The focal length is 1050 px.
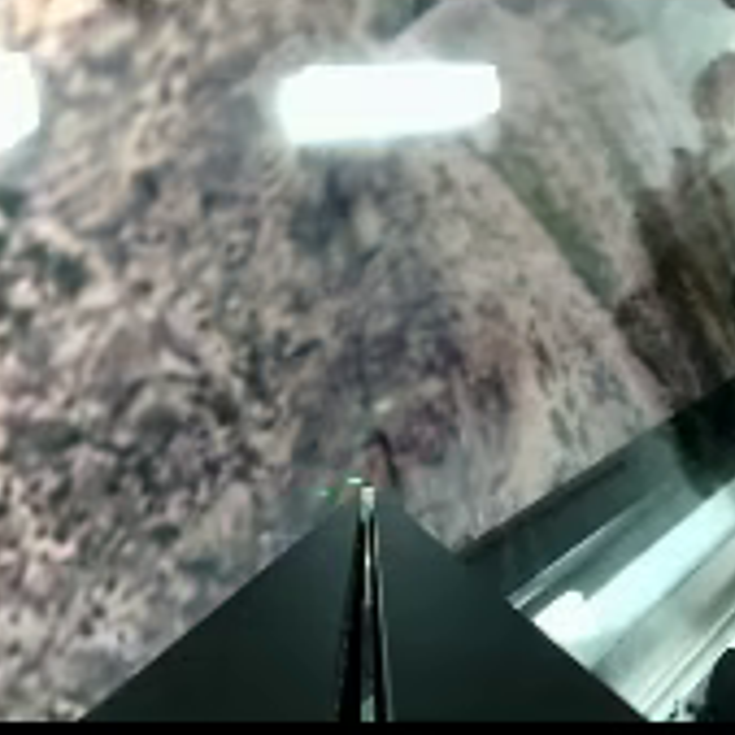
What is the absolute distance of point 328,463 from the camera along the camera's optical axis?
47.3 cm

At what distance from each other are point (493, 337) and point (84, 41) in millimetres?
282

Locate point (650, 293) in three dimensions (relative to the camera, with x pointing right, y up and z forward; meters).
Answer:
(0.194, 0.051, 0.717)

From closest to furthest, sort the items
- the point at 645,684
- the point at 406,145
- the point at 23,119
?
the point at 23,119 → the point at 406,145 → the point at 645,684

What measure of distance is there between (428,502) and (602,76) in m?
0.307

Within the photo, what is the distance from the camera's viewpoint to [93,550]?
1.238 ft

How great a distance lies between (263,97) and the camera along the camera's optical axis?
437 mm

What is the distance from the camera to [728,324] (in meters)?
0.819

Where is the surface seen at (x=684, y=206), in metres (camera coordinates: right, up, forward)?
(0.229, 0.116, 0.757)

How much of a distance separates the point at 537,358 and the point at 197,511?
0.263 metres

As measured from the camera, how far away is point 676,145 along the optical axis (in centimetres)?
74.4

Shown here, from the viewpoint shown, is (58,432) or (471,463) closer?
(58,432)

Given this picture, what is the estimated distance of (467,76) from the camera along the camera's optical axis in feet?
1.804

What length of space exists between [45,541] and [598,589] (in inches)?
15.96

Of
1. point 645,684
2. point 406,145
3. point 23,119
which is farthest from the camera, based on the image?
point 645,684

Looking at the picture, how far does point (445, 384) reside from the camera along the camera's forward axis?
54.1 cm

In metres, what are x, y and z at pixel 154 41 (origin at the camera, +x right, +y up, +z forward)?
(-0.081, 0.124, 0.396)

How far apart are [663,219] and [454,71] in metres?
0.253

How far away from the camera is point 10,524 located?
352mm

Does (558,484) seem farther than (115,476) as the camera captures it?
Yes

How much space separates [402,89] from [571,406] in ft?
0.771

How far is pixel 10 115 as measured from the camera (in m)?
0.349

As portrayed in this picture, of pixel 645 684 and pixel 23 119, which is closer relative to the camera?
pixel 23 119
